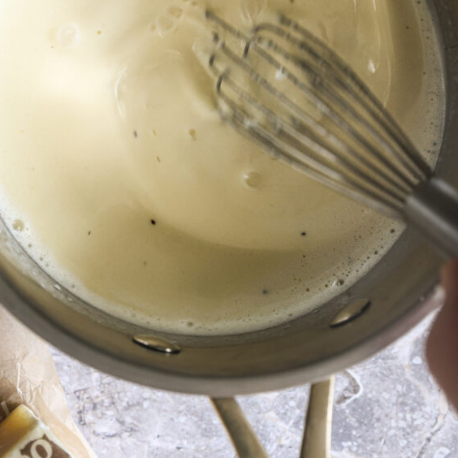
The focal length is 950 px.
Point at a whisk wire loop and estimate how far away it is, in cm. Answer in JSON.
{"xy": [313, 112], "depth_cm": 36.7}
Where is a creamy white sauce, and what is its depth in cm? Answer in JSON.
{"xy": [151, 101], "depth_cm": 37.1}
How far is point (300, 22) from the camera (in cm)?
37.2
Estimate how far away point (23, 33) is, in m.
0.368
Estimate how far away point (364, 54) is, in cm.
37.4
